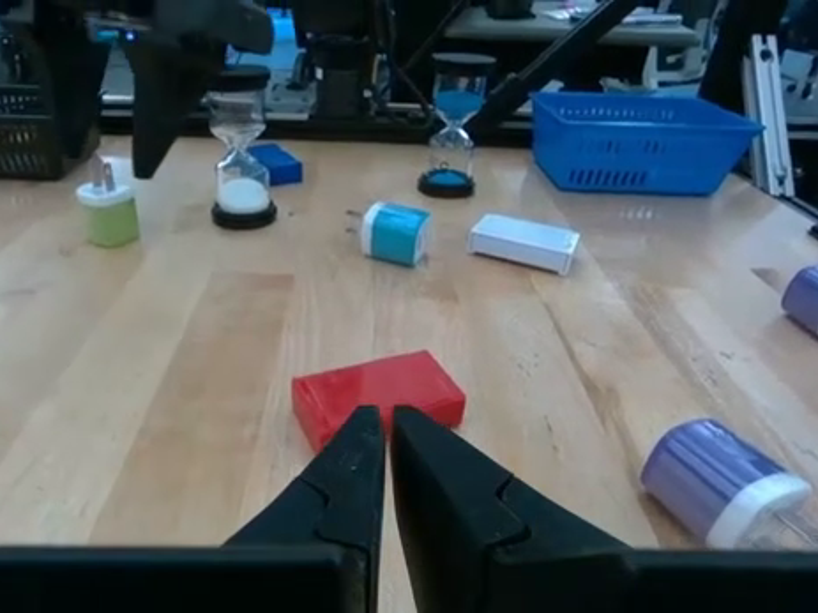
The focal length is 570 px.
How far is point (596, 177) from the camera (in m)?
0.45
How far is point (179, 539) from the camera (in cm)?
18.5
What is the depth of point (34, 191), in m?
0.44
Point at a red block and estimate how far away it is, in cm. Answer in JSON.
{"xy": [403, 380], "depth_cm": 23.0}
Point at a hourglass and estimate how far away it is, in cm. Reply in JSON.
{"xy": [462, 68], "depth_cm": 40.0}
